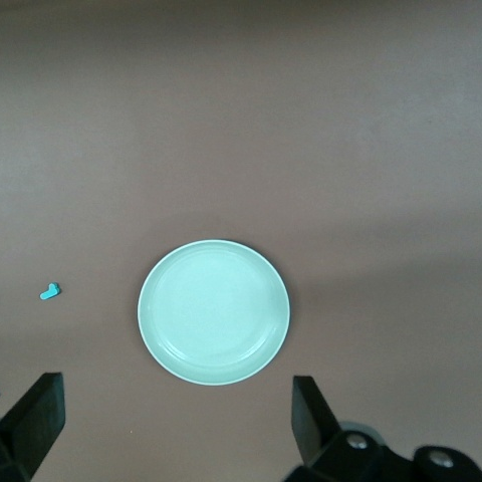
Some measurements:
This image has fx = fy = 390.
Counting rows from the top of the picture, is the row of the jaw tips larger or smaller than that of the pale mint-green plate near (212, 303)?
larger

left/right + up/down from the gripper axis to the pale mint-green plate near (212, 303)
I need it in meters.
right 0.021, then down 0.064

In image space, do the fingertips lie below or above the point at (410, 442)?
above

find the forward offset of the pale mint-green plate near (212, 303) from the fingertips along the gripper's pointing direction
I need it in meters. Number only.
0.357

